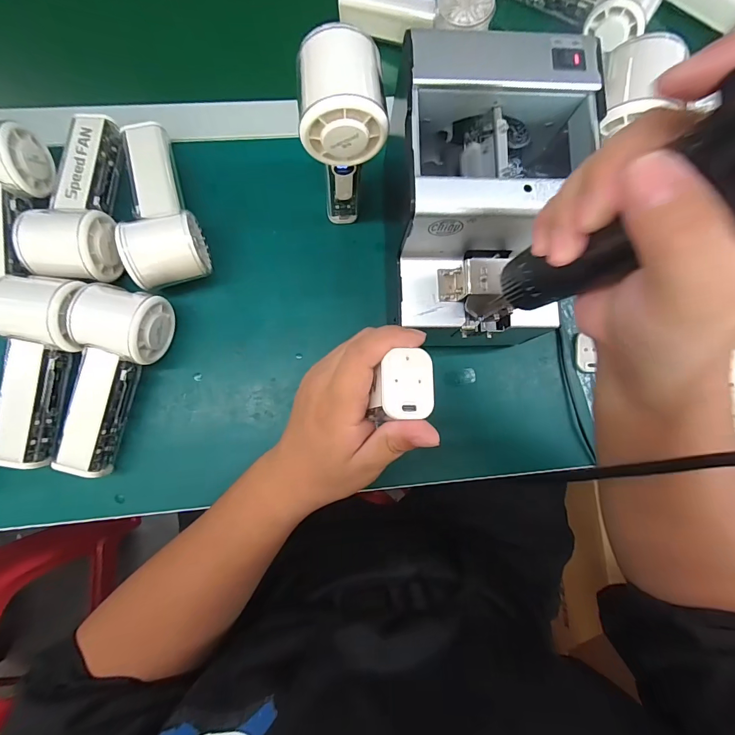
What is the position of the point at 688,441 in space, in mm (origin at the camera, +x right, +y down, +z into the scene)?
(161, 37, 192)

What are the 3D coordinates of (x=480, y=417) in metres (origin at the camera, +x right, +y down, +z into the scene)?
(0.109, 0.048, 0.372)

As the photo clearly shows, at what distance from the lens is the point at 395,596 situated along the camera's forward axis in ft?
1.00

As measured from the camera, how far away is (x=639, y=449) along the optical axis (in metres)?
0.21

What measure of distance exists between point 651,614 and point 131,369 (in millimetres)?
411

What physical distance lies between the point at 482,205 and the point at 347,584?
0.31m

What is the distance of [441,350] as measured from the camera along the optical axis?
37.7 centimetres

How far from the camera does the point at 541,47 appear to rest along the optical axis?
0.24 m

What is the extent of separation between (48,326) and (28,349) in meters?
0.02

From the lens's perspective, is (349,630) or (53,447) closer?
(349,630)

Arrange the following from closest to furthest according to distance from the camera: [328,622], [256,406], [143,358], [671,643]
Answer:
[671,643], [328,622], [143,358], [256,406]

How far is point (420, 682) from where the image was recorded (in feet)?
0.73

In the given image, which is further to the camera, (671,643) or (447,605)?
(447,605)

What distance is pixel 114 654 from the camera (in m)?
0.26

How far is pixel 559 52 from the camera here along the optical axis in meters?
0.24

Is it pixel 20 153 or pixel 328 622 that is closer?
pixel 328 622

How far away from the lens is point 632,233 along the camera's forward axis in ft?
0.41

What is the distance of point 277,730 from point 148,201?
14.79 inches

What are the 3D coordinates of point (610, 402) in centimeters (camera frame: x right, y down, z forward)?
(13.9, 2.0, 21.9)

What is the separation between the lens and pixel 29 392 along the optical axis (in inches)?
12.03

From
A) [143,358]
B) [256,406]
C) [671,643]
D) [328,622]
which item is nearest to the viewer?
[671,643]

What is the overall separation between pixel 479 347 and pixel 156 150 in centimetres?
34.5

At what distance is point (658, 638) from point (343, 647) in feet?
0.62
